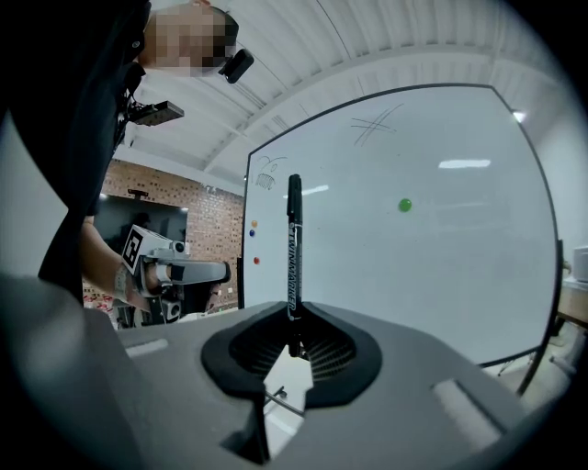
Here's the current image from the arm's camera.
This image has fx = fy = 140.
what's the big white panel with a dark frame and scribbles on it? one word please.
whiteboard

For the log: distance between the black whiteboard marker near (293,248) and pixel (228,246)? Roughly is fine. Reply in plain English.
As the crow flies, the black whiteboard marker near (293,248) to pixel (228,246) is 2866 millimetres.

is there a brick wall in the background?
yes, there's a brick wall in the background on the left.

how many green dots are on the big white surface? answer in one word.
one

